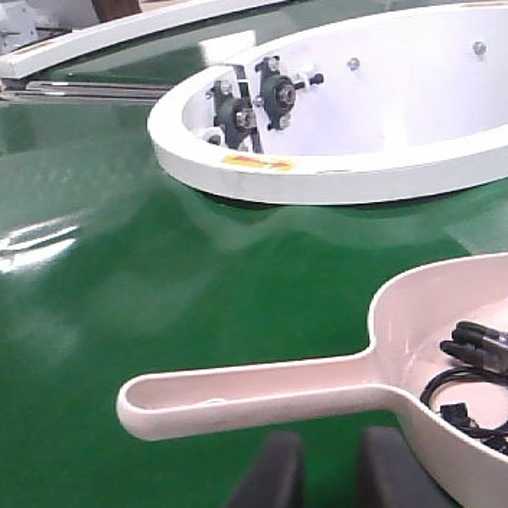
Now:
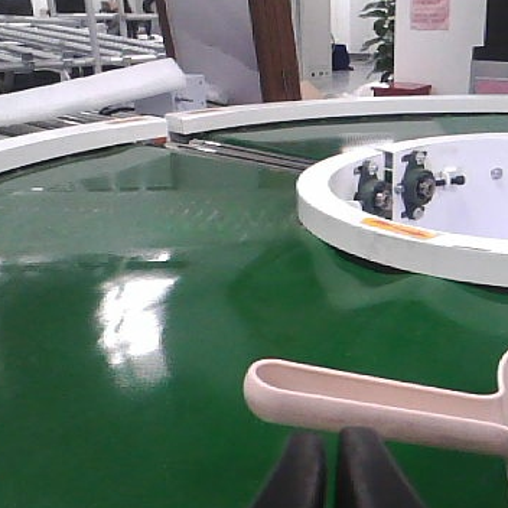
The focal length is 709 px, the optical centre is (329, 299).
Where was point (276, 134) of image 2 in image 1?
[120, 58]
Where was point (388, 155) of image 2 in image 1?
[239, 68]
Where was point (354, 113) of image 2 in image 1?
[197, 17]
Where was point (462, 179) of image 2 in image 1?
[321, 77]
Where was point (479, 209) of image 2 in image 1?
[344, 106]
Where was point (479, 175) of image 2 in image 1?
[337, 69]
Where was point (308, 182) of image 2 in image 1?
[158, 123]
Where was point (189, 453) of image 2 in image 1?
[90, 460]
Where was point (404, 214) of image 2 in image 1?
[270, 126]
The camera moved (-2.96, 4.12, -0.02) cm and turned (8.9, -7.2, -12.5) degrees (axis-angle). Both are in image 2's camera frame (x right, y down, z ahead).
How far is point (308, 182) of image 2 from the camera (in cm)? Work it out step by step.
Same point in image 1: (158, 123)
Lens distortion: small
With the camera's turn undone = (158, 123) rotated by (-8.9, 7.2, 12.5) degrees = (281, 216)
Shift in y = 216 − 182 = 34 px
Pixels from centre = 216 − 299 = -83 px
Depth = (focal length × move down − pixels from centre × move ahead) ÷ shift = (709 × 4.12 − (-83) × (-0.02)) ÷ 34 = (2921.08 − 1.66) ÷ 34 = 2919.42 ÷ 34 = 85.9 cm
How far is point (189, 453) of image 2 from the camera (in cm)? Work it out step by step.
Same point in image 1: (90, 460)
Lens distortion: small
With the camera's turn undone = (90, 460) rotated by (-8.9, 7.2, 12.5) degrees = (136, 524)
Shift in y = 524 − 453 = 71 px
Pixels from centre = 524 − 299 = 225 px
Depth = (focal length × move down − pixels from centre × move ahead) ÷ shift = (709 × 4.12 − 225 × (-0.02)) ÷ 71 = (2921.08 − (-4.5)) ÷ 71 = 2925.58 ÷ 71 = 41.2 cm
